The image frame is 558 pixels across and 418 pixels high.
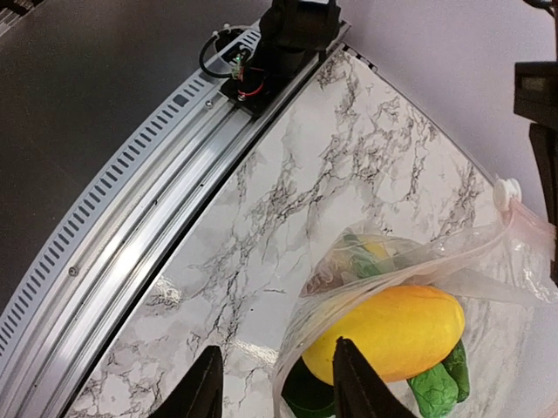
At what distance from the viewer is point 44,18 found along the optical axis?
1.147 feet

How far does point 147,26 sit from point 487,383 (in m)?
0.88

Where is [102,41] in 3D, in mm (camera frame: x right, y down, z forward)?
(-265, -259, 369)

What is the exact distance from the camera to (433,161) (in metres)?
0.48

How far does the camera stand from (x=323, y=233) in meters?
0.39

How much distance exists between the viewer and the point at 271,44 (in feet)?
1.14

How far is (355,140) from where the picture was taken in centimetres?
44.0

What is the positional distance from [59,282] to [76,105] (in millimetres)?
234

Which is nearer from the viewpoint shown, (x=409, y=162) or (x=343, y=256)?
(x=343, y=256)

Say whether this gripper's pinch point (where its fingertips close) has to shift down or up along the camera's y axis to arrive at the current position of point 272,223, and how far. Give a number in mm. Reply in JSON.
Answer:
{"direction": "up", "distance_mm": 31}

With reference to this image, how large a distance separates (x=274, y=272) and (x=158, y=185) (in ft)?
0.57

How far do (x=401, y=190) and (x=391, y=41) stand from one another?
0.29 m

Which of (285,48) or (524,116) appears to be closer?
(524,116)

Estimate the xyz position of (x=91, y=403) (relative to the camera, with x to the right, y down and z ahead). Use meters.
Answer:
(-0.213, 0.232, 0.257)

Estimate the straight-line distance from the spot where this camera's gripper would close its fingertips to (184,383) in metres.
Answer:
0.04

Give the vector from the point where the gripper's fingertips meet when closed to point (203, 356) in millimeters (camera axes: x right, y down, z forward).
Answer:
(-22, -6, -11)

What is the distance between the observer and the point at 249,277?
13.68 inches

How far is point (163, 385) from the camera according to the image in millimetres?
289

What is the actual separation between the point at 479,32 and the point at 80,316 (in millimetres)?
706

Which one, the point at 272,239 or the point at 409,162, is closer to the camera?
the point at 272,239

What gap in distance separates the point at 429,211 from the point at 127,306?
459 mm

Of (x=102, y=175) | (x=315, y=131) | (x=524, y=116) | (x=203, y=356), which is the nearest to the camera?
(x=203, y=356)

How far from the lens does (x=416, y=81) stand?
52.0cm

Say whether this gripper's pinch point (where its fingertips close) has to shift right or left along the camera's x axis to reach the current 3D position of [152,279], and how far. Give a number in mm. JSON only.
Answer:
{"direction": "left", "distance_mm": 137}

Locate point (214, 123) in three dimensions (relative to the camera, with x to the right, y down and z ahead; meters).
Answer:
(-0.077, -0.111, 0.384)

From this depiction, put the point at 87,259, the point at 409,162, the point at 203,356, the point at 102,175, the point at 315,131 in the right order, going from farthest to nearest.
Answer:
the point at 409,162, the point at 315,131, the point at 102,175, the point at 87,259, the point at 203,356

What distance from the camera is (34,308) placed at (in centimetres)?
26.6
